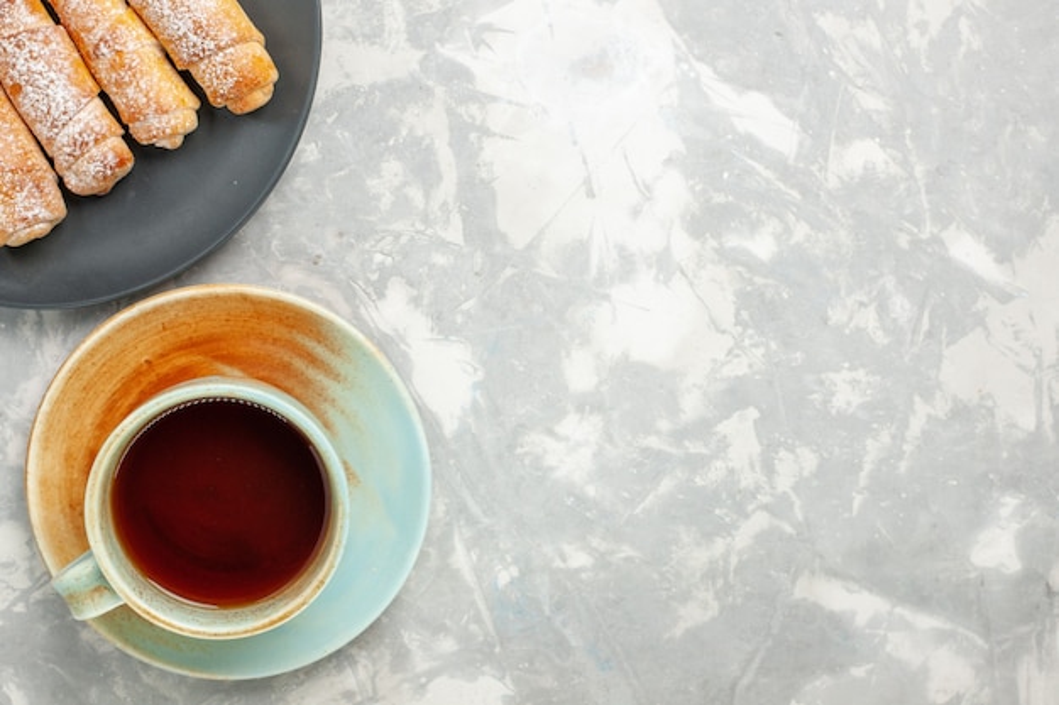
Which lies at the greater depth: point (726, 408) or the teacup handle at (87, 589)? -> Point (726, 408)
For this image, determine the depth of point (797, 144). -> About 76.4 centimeters
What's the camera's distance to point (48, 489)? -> About 67.0 centimeters
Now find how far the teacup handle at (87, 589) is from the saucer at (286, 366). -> About 11.0 centimeters
